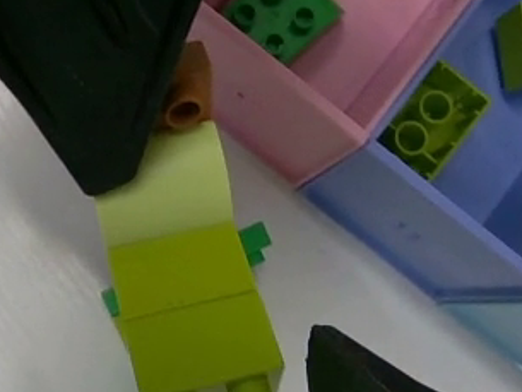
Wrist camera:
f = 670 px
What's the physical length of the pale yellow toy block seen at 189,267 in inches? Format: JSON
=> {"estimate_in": 1.2}
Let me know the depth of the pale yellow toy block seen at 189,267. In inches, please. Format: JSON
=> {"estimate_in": 6.0}
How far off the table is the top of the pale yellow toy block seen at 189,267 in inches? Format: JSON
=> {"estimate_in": 4.7}
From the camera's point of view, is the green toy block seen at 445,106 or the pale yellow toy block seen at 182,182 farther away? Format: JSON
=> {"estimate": "green toy block"}
